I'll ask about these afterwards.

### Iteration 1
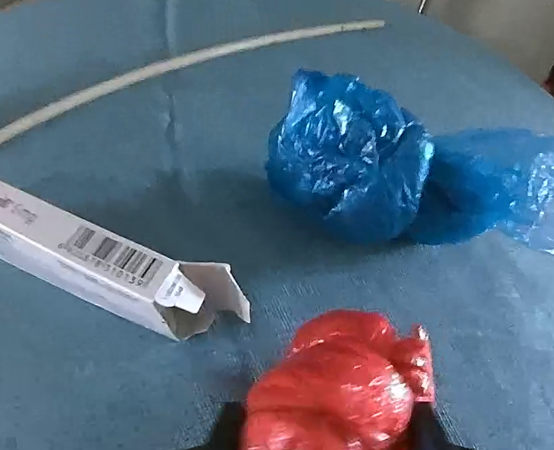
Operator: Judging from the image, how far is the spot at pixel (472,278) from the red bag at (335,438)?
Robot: 5.1 in.
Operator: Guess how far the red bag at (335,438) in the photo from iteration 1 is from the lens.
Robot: 3.3 in.

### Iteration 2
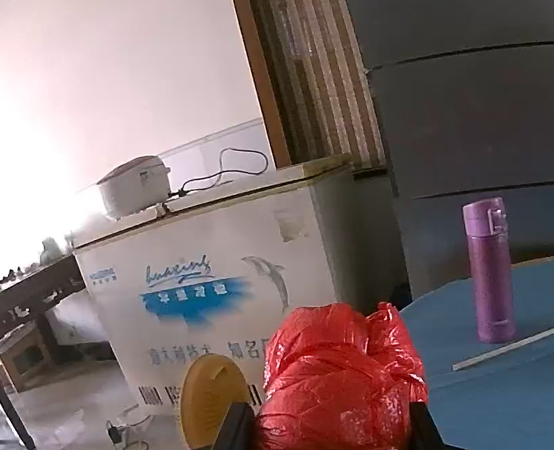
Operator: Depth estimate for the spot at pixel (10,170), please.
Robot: 105.4 in.
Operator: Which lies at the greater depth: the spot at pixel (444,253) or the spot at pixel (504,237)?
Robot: The spot at pixel (444,253).
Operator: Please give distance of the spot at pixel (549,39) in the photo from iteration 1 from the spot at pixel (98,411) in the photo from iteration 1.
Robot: 40.8 in.

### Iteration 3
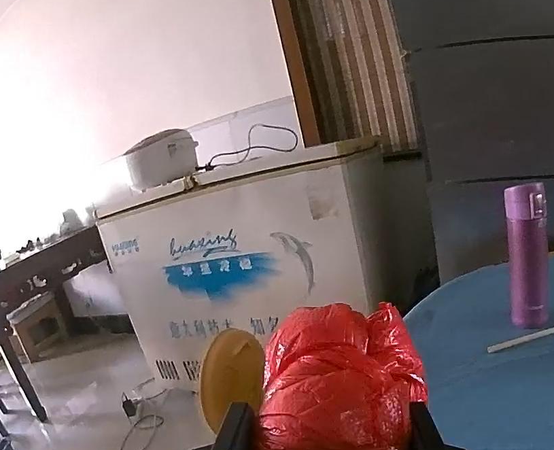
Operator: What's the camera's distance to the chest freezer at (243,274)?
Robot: 53.6 in.
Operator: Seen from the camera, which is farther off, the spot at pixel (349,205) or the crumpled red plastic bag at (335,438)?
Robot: The spot at pixel (349,205).

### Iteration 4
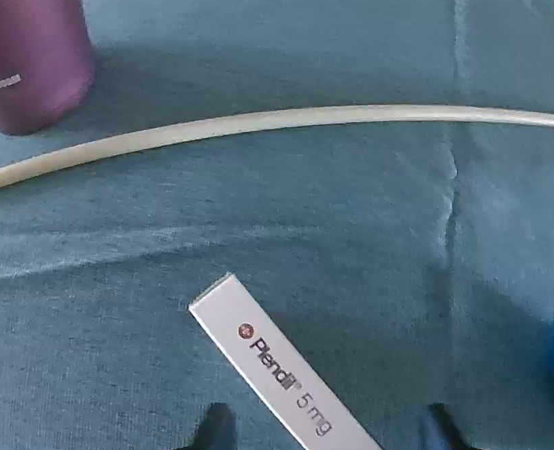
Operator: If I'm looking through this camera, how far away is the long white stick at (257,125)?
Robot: 6.8 in.
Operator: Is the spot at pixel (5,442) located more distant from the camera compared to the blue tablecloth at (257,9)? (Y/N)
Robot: N.
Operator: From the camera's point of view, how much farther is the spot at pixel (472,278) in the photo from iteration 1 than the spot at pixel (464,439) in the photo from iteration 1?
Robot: 2.1 in.
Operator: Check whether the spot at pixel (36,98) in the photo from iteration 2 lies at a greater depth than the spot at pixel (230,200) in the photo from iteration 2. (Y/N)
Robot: Y.
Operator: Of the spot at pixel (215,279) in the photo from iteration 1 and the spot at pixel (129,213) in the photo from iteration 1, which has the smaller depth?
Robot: The spot at pixel (215,279) in the photo from iteration 1.
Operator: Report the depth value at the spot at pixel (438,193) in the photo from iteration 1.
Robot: 6.5 in.
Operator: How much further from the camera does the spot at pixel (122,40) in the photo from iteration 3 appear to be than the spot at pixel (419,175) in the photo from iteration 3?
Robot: 21.3 in.
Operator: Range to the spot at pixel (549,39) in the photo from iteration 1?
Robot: 29.0 in.
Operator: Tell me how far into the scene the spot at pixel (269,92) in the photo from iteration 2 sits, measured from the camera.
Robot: 70.1 in.
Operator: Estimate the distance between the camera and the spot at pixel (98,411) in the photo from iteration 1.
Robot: 4.7 in.
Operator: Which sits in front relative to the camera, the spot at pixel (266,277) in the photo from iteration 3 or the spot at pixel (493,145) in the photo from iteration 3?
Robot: The spot at pixel (493,145) in the photo from iteration 3.
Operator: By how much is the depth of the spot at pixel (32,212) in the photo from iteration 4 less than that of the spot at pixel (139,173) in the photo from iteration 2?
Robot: 53.4 in.
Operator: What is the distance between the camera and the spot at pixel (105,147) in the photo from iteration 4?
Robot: 6.2 in.
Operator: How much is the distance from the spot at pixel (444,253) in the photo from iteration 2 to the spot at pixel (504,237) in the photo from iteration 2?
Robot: 18.6 in.
